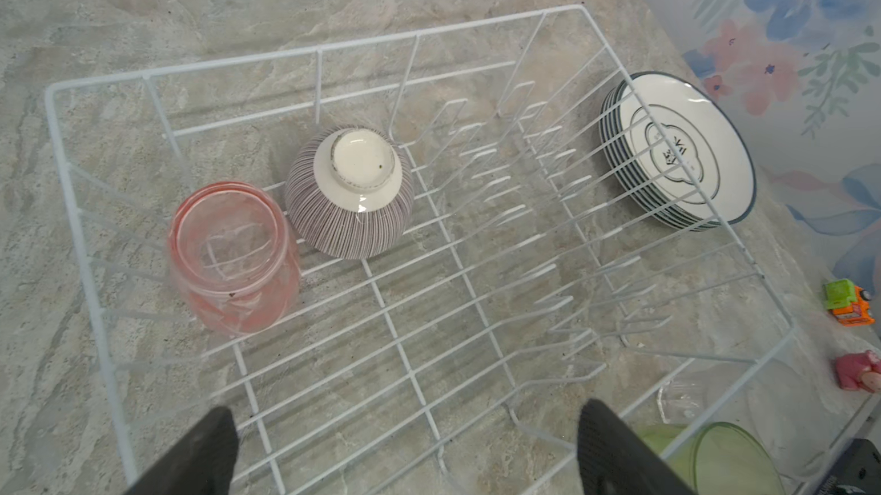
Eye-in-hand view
<question>Which of the dish rack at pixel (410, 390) and the pink tumbler is closer to the fingertips? Tell me briefly.</question>
<answer>I'd say the pink tumbler.</answer>
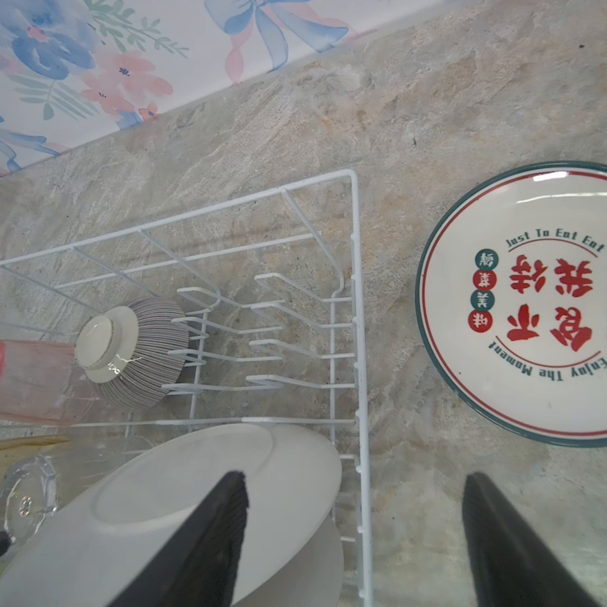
<question>Which of the plate at pixel (578, 286) and the ribbed bowl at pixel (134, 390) is closer to the fingertips? Tell me briefly.</question>
<answer>I'd say the plate.</answer>
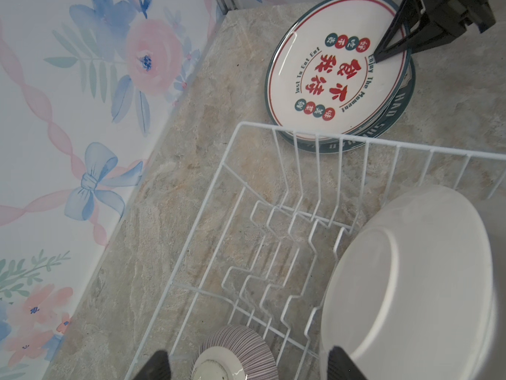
<question>Which of the white plate at pixel (329, 89) and the dish rack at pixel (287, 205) is closer to the fingertips? Tell me briefly.</question>
<answer>I'd say the dish rack.</answer>
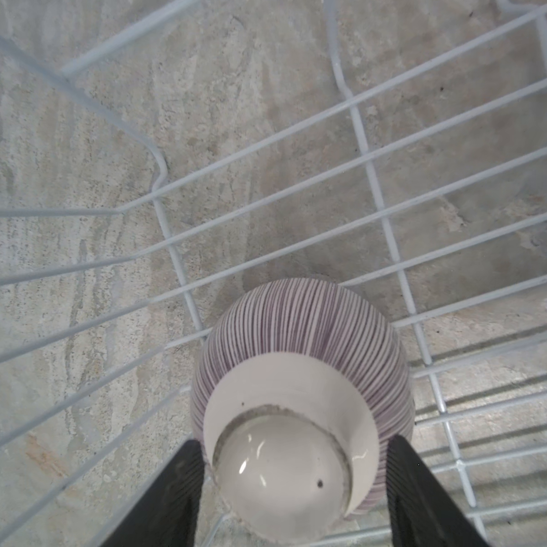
<question>Which of the dish rack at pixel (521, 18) and the pink-striped ribbed bowl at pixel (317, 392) is closer to the fingertips? Tell me briefly.</question>
<answer>I'd say the pink-striped ribbed bowl.</answer>
